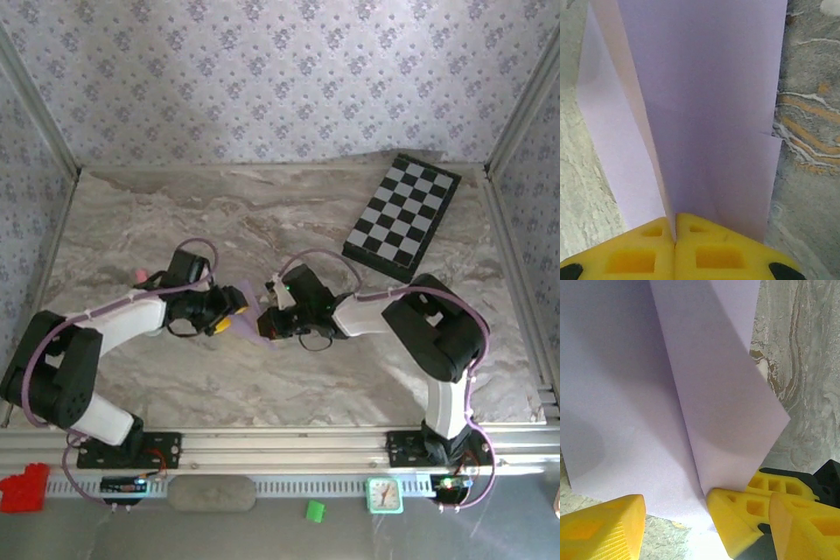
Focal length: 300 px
How far in the gripper's pointing direction does the sheet seen at (710, 70) lie beyond the fingertips, in inches? Leave out the unit.
0.9
What planar nudge makes the fingers point straight at the sheet seen at (710, 70), in inches? Leave out the unit. Count right and down as positive.
[0.4, -1.8]
